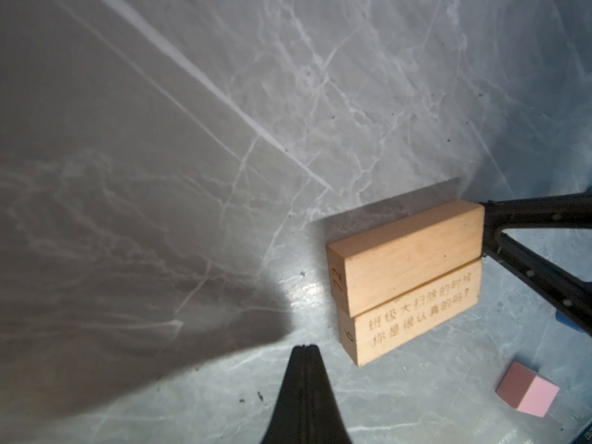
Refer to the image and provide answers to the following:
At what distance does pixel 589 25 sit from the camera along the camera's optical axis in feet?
0.421

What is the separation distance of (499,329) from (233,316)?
0.189 metres

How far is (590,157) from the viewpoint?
0.530ft

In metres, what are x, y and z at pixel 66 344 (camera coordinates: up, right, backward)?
(-0.034, -0.068, -0.077)

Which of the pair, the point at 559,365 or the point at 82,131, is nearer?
the point at 82,131

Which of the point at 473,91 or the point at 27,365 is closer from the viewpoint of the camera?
the point at 27,365

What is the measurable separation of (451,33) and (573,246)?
0.196 metres

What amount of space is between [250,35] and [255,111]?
2.0 centimetres

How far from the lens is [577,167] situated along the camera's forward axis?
0.158 meters

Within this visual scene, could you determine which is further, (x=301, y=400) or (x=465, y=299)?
(x=465, y=299)

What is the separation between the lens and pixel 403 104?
9.8cm

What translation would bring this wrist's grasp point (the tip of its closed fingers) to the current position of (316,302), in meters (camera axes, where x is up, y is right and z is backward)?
(0.017, 0.006, -0.012)

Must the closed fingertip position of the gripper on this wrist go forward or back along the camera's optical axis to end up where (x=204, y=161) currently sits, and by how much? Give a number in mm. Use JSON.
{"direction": "back", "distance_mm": 17}

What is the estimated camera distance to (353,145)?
0.311 ft

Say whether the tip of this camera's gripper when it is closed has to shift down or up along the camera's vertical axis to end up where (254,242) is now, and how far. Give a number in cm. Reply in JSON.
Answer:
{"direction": "up", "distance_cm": 4.3}

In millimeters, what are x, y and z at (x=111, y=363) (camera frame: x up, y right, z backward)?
(-43, -59, -83)

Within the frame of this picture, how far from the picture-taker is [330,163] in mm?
93

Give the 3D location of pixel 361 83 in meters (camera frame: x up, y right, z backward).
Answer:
(0.048, 0.024, -0.090)

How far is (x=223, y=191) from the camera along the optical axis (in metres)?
0.082

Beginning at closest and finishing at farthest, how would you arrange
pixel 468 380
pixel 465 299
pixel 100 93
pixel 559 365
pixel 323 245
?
pixel 100 93
pixel 323 245
pixel 465 299
pixel 468 380
pixel 559 365

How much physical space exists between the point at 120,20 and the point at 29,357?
9.0 centimetres

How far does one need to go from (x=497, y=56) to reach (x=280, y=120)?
4.32 inches

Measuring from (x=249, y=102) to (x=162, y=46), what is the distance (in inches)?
1.00

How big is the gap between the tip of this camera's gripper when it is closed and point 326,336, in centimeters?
2.2

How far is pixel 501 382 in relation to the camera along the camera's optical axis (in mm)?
195

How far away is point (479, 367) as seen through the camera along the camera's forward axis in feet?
0.575

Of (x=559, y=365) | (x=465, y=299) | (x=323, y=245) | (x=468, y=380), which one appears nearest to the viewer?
(x=323, y=245)
